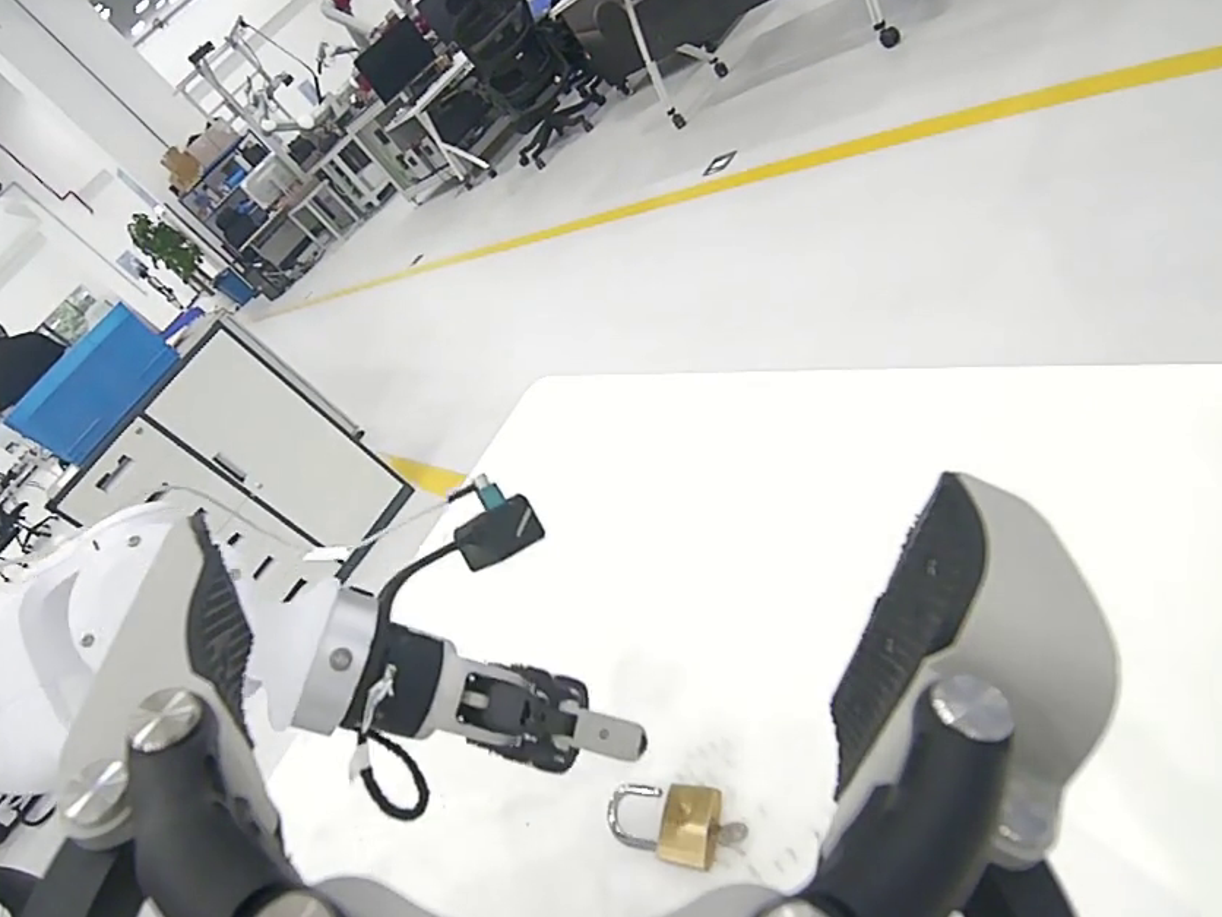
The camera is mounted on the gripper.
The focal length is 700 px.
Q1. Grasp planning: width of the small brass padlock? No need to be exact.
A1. Probably around 4 centimetres.

